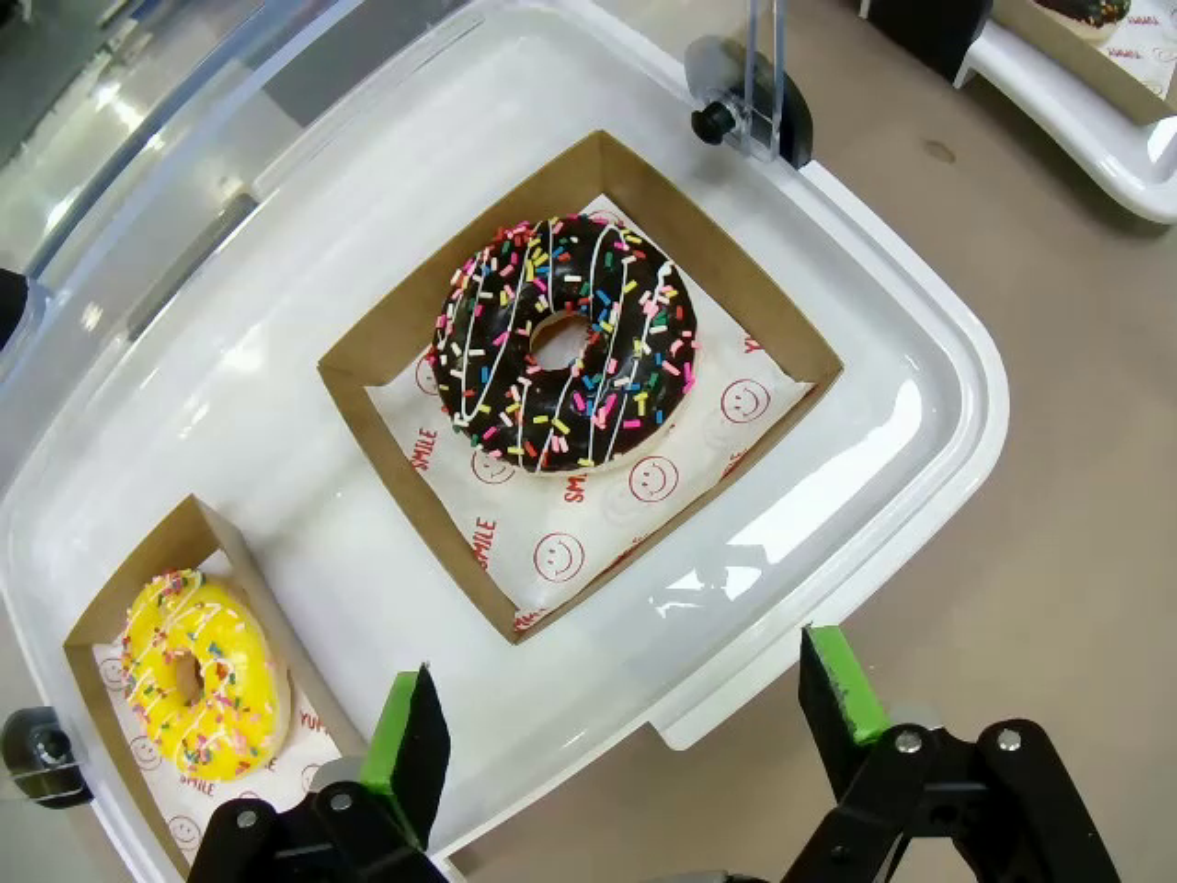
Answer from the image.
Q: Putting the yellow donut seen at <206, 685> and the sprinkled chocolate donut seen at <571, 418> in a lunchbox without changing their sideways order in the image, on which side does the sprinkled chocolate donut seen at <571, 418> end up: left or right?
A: right
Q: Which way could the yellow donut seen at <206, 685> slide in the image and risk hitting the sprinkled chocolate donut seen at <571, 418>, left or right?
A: right
